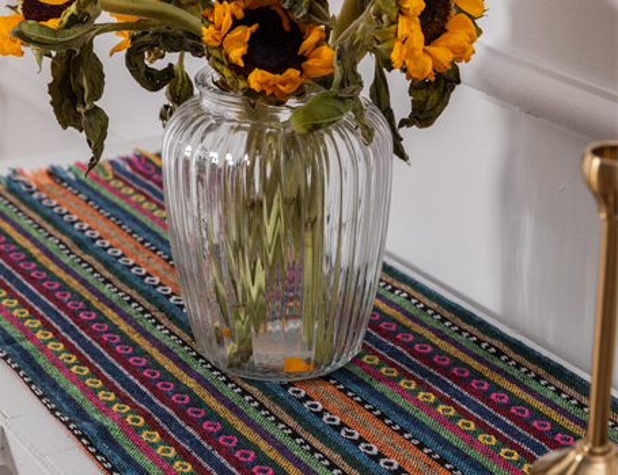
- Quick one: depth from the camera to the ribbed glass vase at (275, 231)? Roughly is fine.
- Approximately 937 mm.
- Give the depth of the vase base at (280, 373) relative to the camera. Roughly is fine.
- About 1000 mm from the camera.
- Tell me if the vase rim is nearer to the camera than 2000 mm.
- Yes
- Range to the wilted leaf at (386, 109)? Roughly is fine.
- 1005 mm.
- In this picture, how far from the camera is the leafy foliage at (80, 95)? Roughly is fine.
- Roughly 927 mm.
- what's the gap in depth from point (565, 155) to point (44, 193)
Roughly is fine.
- Roughly 287 mm farther from the camera.
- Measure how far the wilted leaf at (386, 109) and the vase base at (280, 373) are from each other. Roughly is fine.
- Looks like 228 mm.
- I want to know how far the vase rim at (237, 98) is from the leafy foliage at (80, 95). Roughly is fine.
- Looks like 115 mm.
